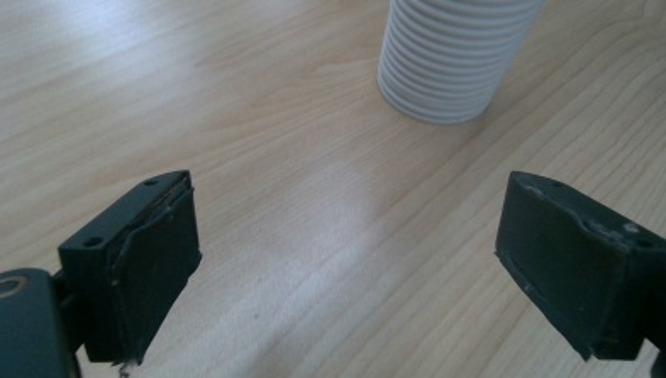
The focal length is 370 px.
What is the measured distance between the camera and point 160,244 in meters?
0.079

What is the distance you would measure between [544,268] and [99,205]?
0.192 metres

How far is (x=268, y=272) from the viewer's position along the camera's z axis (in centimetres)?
16.6

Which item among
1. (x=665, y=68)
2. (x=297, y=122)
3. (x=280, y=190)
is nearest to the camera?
(x=280, y=190)

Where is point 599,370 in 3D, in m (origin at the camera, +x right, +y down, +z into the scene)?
(0.106, 0.073, 0.147)

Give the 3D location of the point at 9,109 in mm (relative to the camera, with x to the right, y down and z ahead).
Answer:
(-194, -48, 216)

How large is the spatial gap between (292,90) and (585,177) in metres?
0.174

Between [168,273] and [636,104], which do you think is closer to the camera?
[168,273]

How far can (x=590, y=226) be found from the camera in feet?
0.227

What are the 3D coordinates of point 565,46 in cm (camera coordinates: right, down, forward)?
(16.6, -10.2, 26.6)

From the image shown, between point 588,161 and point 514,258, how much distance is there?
0.156m

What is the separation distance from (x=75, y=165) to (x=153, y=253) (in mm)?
158

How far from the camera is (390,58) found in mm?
209

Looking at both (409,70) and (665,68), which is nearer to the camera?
(409,70)

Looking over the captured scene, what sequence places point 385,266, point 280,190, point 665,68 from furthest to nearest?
1. point 665,68
2. point 280,190
3. point 385,266

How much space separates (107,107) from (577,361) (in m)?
0.273

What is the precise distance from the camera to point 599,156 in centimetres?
21.0

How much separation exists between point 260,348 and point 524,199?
11.5 cm

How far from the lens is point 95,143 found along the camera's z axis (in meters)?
0.203

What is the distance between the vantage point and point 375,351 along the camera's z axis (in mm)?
148

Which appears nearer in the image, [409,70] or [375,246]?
[375,246]

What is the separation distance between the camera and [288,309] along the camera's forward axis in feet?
0.514

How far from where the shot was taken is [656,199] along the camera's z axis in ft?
0.638
